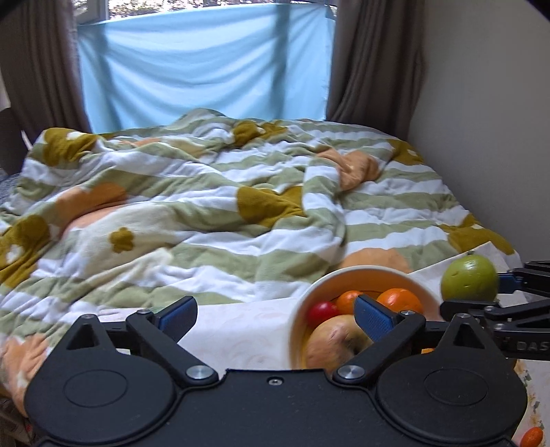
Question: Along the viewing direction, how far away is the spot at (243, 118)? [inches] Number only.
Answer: 48.6

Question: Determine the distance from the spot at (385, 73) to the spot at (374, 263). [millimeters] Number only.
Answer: 1051

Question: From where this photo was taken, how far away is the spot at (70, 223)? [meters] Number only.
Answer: 0.549

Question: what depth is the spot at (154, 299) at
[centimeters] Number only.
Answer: 46.0

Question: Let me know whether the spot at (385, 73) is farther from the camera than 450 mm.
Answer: yes

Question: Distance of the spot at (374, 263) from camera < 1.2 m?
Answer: yes

